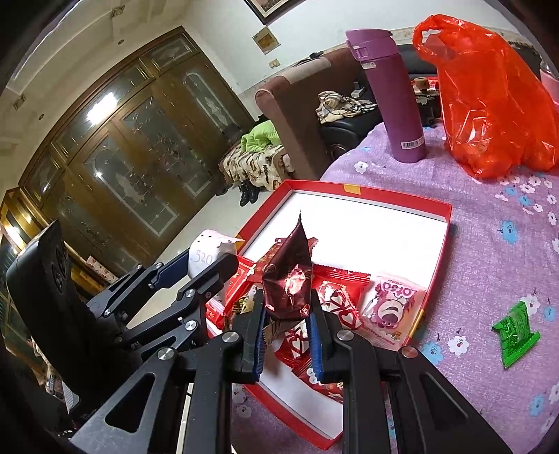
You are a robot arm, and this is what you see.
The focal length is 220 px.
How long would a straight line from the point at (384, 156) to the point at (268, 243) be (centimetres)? approximately 24.5 cm
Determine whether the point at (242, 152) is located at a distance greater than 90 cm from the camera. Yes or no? yes
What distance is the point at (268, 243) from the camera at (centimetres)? approximately 31.7 cm
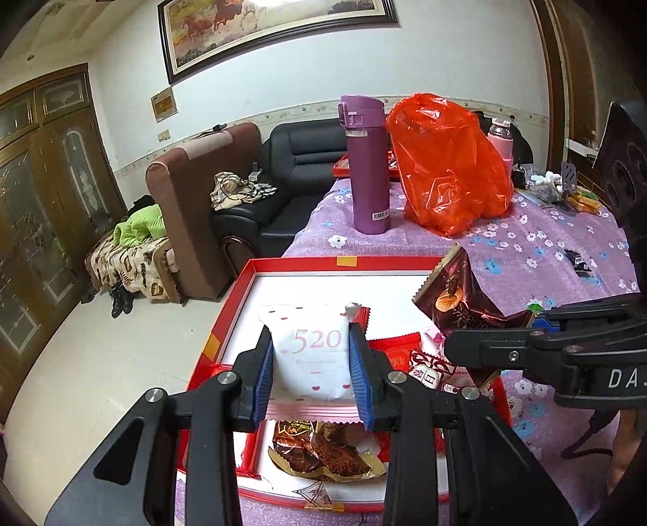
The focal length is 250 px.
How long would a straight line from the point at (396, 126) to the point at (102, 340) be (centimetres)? approximately 207.3 cm
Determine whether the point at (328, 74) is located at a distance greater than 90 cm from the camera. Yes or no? yes
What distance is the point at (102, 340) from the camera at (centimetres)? approximately 129.0 cm
